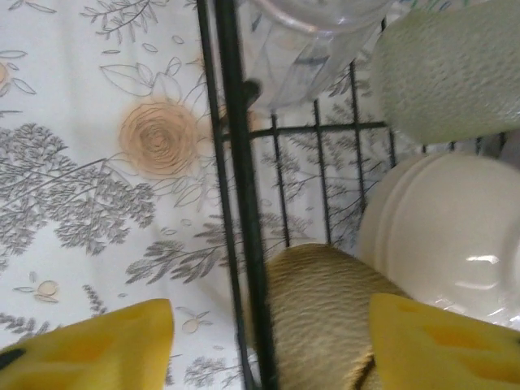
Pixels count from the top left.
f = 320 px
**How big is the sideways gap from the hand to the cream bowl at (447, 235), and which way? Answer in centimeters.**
My estimate is 8.3 cm right.

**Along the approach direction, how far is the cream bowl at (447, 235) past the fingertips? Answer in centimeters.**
5.4 cm or so.

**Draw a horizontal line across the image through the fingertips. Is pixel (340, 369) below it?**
Yes.

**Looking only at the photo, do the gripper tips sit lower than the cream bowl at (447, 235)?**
Yes.

